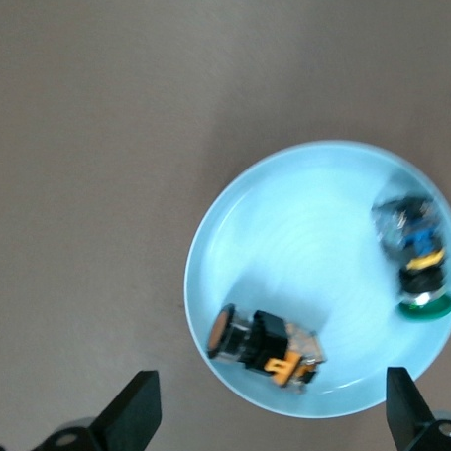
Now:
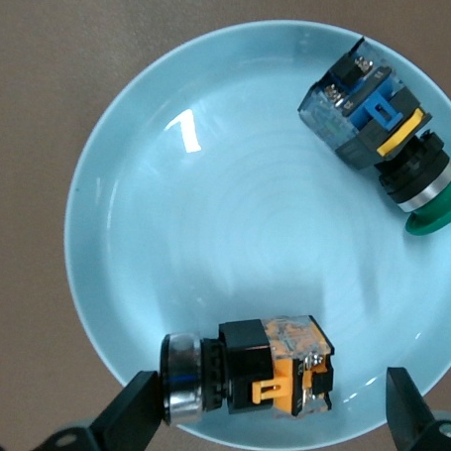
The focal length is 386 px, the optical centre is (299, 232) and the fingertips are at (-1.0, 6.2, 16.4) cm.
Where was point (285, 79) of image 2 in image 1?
[374, 184]
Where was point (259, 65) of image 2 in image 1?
[364, 169]
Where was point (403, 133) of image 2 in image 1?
[427, 262]
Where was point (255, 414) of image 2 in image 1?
[257, 376]
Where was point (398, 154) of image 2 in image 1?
[418, 272]
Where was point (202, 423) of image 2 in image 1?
[219, 365]
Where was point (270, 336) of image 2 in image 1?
[288, 334]
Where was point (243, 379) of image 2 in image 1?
[266, 352]
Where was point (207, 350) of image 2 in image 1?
[254, 326]
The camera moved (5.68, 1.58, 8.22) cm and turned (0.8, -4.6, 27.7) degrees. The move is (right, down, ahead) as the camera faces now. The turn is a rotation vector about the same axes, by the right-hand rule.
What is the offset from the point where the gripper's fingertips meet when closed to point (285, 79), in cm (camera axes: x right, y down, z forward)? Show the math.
In image 1: (374, 184)
Lens distortion: small
Corrected for the turn = (374, 184) rotated by (-0.8, 4.6, -27.7) degrees = (375, 151)
Shift in x = 375 - 285 = 90 px
Pixels from centre = 375 - 299 = 76 px
Depth = (focal length * move right - pixels from centre * move ahead) / shift = (386 * 5.68 - 76 * 8.22) / 90 = (2192.48 - 624.72) / 90 = 1567.76 / 90 = 17.4 cm
Right of the camera = (x - centre x) * depth / focal length = (285 - 299) * 17.4 / 386 = -0.6 cm
Down from the camera = (y - centre y) * depth / focal length = (79 - 232) * 17.4 / 386 = -6.9 cm
Offset = (right, down, depth) - fingertips = (-0.6, -6.9, 17.4) - (-1.0, 6.2, 16.4) = (0.4, -13.1, 1.0) cm
Would the fingertips close on that exact spot? no
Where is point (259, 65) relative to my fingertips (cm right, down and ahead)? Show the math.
In image 1: (364, 169)
Lens distortion: small
Corrected for the turn = (364, 169) rotated by (-0.8, 4.6, -27.7) degrees = (359, 143)
Shift in x = 359 - 259 = 100 px
Pixels from centre = 359 - 299 = 60 px
Depth = (focal length * move right - pixels from centre * move ahead) / shift = (386 * 5.68 - 60 * 8.22) / 100 = (2192.48 - 493.2) / 100 = 1699.28 / 100 = 17.0 cm
Right of the camera = (x - centre x) * depth / focal length = (259 - 299) * 17.0 / 386 = -1.8 cm
Down from the camera = (y - centre y) * depth / focal length = (65 - 232) * 17.0 / 386 = -7.4 cm
Offset = (right, down, depth) - fingertips = (-1.8, -7.4, 17.0) - (-1.0, 6.2, 16.4) = (-0.8, -13.6, 0.6) cm
Would the fingertips close on that exact spot? no
